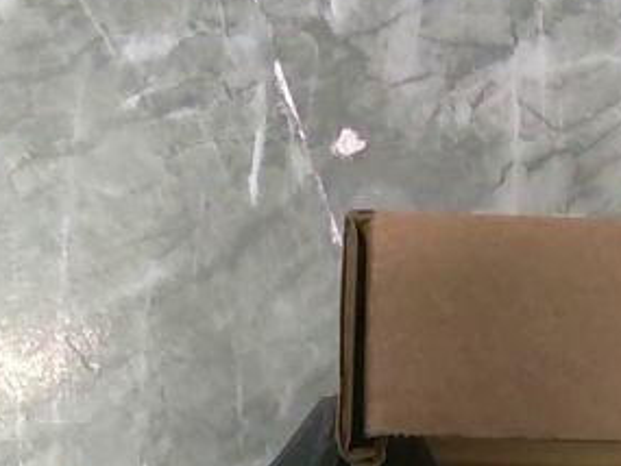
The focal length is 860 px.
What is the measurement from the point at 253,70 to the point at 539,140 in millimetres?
62

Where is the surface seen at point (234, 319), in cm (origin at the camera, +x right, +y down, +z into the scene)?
(-1.4, 1.7, 16.6)

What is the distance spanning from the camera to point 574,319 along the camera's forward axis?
0.090 m

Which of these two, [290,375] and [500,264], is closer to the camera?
[500,264]

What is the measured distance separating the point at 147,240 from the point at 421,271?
8.7 centimetres

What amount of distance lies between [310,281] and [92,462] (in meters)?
0.053

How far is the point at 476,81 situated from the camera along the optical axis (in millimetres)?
183

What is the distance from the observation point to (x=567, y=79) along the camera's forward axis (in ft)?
0.611

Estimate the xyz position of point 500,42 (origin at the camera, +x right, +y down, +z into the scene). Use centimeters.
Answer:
(4.1, -4.1, 18.6)

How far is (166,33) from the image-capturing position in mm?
176

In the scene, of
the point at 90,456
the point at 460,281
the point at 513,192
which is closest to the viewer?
the point at 460,281

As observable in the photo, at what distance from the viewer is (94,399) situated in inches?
6.29

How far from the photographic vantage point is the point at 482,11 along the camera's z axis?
18.7 centimetres

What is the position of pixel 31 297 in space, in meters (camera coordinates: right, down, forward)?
(-0.051, 0.012, 0.162)

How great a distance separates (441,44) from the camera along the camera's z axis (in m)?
0.184

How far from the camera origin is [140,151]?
170 mm

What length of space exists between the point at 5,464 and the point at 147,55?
0.082m

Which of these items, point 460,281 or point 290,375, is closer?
point 460,281

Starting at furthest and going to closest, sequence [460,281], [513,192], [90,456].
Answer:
1. [513,192]
2. [90,456]
3. [460,281]

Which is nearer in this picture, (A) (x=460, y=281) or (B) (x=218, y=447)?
(A) (x=460, y=281)

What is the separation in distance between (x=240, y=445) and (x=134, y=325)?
30 millimetres

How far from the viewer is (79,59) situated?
172 millimetres
